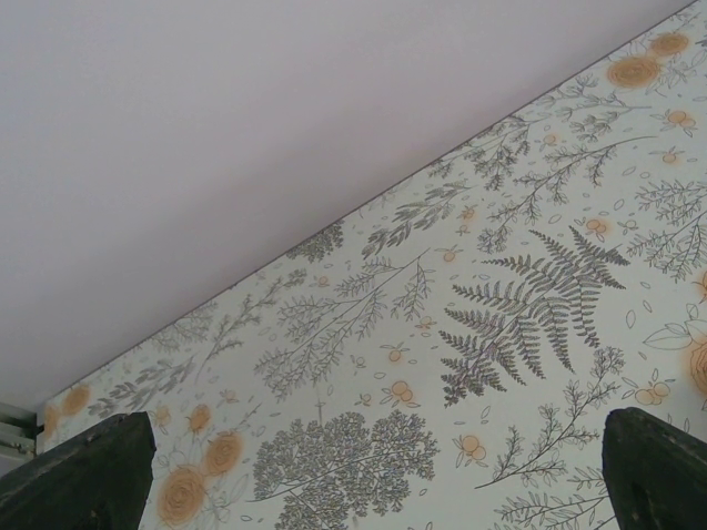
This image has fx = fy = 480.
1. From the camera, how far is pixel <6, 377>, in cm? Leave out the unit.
43
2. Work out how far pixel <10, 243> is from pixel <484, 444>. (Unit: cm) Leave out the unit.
36
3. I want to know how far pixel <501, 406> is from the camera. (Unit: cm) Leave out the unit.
30
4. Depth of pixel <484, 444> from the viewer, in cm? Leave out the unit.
29
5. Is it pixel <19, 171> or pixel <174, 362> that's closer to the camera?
pixel <19, 171>
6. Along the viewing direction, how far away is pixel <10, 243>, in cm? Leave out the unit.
35
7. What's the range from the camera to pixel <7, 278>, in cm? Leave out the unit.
37
